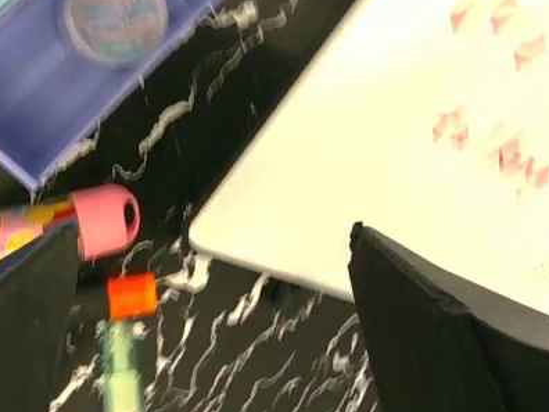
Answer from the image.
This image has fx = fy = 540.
The picture puts the spot at pixel (81, 49) at a depth of twelve inches.
Of the spot at pixel (386, 275) and the spot at pixel (454, 372), the one with the larger depth is the spot at pixel (386, 275).
How much farther the spot at pixel (11, 90) is than the spot at pixel (448, 391) from the camera: nine inches.
From the spot at pixel (11, 90) to the spot at pixel (448, 391) it is thirteen inches.
Looking through the camera, the spot at pixel (88, 174) is about fourteen inches away.
A string stretched from the spot at pixel (88, 174) to the spot at pixel (173, 366) would measure six inches.
The spot at pixel (173, 366) is at a depth of sixteen inches.
The spot at pixel (454, 372) and the spot at pixel (81, 49) are eleven inches apart.
